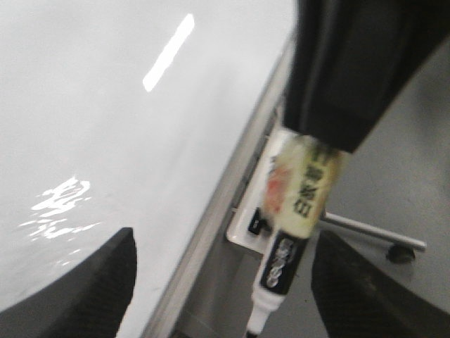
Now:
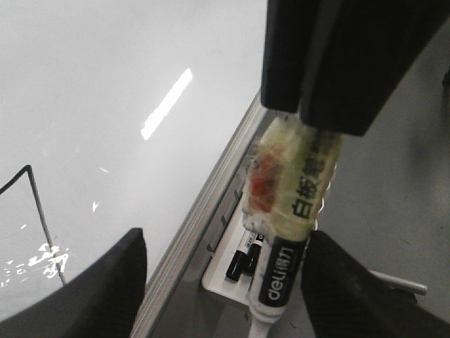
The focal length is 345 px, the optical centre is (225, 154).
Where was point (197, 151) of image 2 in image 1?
[225, 115]
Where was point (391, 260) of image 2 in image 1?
[393, 217]
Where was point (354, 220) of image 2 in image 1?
[360, 178]
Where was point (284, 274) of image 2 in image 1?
moved
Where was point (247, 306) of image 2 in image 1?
on the gripper
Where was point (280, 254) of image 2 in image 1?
moved
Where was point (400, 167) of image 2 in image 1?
[409, 128]
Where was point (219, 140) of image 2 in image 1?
[246, 103]
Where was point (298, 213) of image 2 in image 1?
moved
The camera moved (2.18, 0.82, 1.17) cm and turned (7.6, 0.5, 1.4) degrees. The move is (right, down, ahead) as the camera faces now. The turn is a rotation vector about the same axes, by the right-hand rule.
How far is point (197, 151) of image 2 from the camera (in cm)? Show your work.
In image 1: (225, 115)
Lens distortion: small
Corrected for the turn = (225, 115) rotated by (-7.6, -0.5, -1.4) degrees = (222, 161)
Disparity in x = 222 − 197 = 25 px
Pixels from centre = 222 − 225 = -3 px
Depth = (focal length × move right − pixels from centre × move ahead) ÷ disparity = (345 × 2.18 − (-3) × 1.17) ÷ 25 = (752.1 − (-3.51)) ÷ 25 = 755.61 ÷ 25 = 30.2 cm
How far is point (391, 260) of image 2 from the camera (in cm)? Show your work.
In image 1: (393, 217)
Lens distortion: small
Corrected for the turn = (393, 217) rotated by (-7.6, -0.5, -1.4) degrees = (397, 261)
Disparity in x = 397 − 391 = 6 px, too small to triangulate
Depth ≈ 109.6 cm
